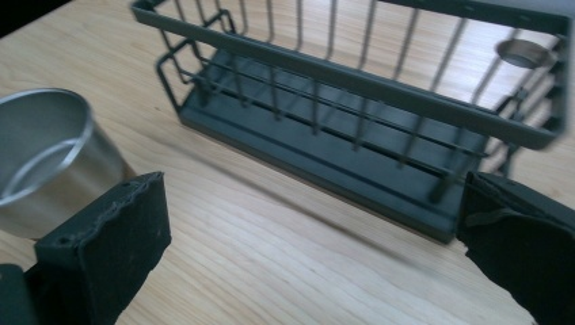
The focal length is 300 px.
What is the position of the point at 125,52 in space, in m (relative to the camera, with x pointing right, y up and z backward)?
(-0.183, 0.127, -0.333)

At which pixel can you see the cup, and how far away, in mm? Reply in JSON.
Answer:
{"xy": [48, 163], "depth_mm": 195}

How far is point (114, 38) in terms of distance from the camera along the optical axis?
0.35 m

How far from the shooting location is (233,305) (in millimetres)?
172

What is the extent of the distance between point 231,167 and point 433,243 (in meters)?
0.15

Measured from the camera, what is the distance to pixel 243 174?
226 millimetres

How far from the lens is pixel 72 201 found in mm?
145

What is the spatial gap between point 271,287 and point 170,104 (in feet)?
0.63

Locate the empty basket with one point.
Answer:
(353, 114)

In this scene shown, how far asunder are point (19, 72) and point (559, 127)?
1.499 feet

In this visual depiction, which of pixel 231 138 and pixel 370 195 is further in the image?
pixel 231 138

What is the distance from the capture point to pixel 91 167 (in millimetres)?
149

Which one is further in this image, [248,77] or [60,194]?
[248,77]

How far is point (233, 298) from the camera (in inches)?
6.87

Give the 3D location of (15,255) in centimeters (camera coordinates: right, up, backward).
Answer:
(-18.4, -6.3, -19.9)

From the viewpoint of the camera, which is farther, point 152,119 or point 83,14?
point 83,14

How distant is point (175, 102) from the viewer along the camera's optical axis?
0.24 meters

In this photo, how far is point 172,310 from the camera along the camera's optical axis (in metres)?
0.17

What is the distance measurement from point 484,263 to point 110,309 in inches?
3.57
